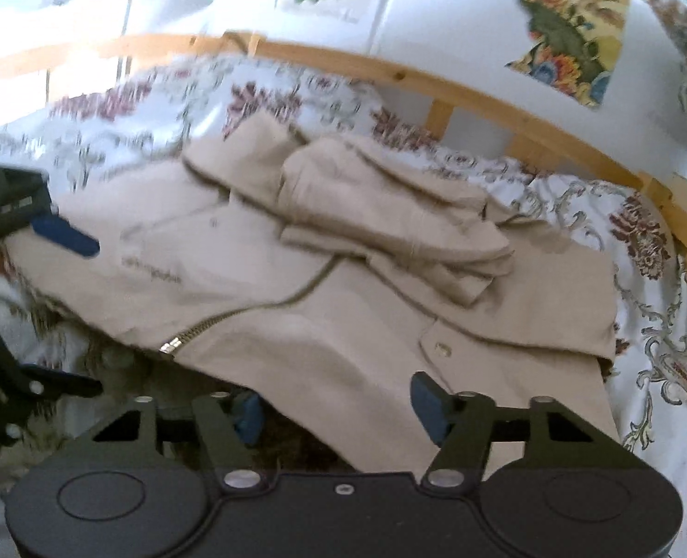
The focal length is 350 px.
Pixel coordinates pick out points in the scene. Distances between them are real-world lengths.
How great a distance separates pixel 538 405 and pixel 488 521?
5.0 centimetres

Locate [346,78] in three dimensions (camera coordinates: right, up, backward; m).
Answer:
(0.006, 0.456, -0.693)

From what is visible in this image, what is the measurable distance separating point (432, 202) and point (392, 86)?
1.408ft

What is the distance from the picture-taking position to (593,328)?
28.3cm

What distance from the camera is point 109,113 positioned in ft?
1.264

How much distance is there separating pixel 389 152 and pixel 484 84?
0.321 meters

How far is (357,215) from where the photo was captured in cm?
31.7

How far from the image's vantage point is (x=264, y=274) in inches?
11.36

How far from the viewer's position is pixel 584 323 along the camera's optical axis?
0.294m

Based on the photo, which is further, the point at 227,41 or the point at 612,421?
the point at 227,41

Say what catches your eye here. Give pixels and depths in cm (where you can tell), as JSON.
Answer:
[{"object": "beige jacket", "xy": [388, 217], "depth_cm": 31.9}, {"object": "floral bedspread", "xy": [657, 338]}, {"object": "wooden bed rail", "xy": [476, 103], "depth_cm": 63.6}]

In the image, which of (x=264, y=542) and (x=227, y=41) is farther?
(x=227, y=41)

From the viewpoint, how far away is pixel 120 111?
1.304 ft

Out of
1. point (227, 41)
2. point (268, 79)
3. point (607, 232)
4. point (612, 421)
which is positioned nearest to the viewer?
point (612, 421)

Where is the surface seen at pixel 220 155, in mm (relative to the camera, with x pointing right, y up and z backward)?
(-169, 171, -435)

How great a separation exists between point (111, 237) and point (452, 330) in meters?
0.327

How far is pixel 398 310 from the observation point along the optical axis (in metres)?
0.300

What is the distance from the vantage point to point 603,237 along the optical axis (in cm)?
42.7
